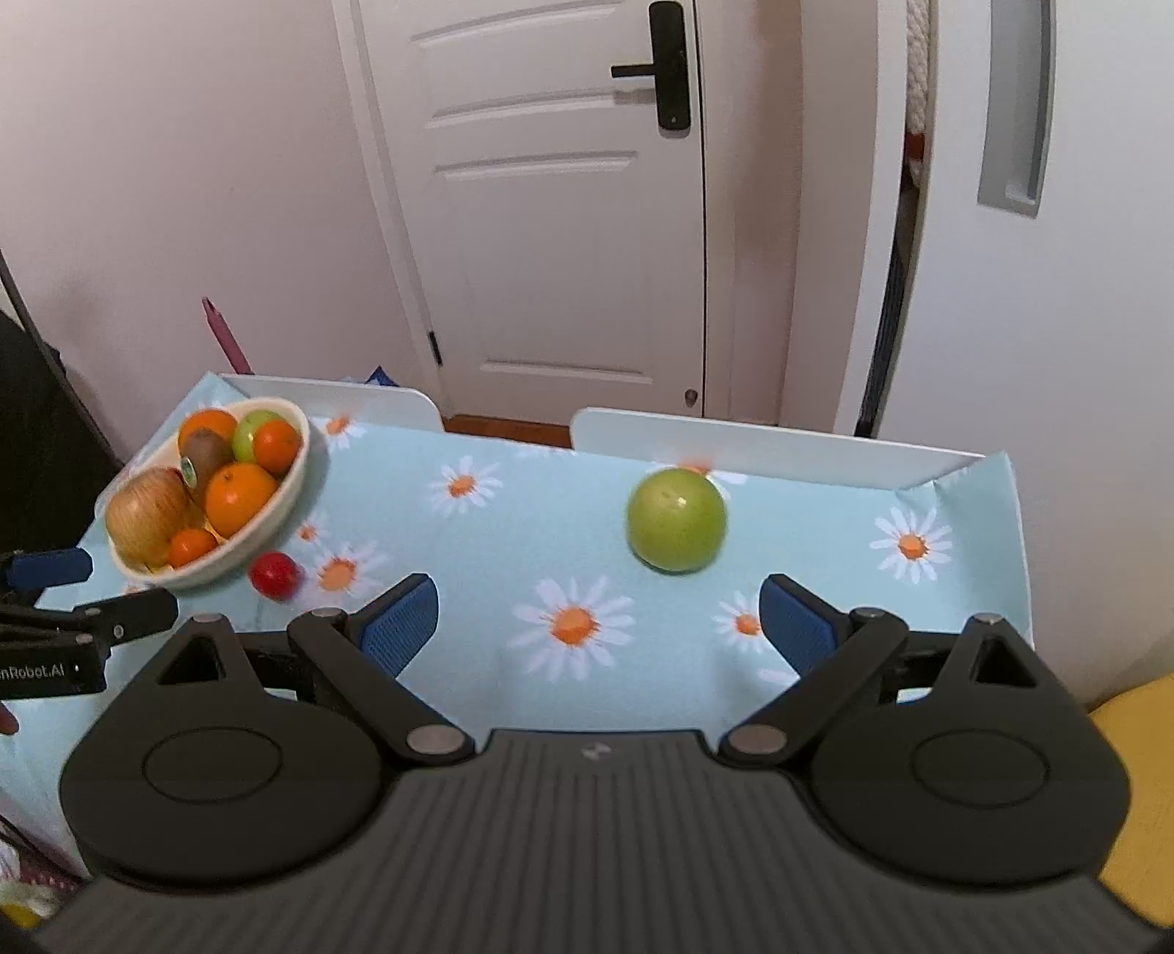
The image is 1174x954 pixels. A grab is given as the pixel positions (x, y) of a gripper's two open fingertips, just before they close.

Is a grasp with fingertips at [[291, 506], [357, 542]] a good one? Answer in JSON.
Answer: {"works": false, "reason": "misses"}

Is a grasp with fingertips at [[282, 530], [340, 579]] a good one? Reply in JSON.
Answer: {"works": false, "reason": "misses"}

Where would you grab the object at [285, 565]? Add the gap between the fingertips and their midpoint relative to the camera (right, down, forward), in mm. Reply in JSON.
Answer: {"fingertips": [[247, 591], [313, 570]], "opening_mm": 53, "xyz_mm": [-201, 81, 301]}

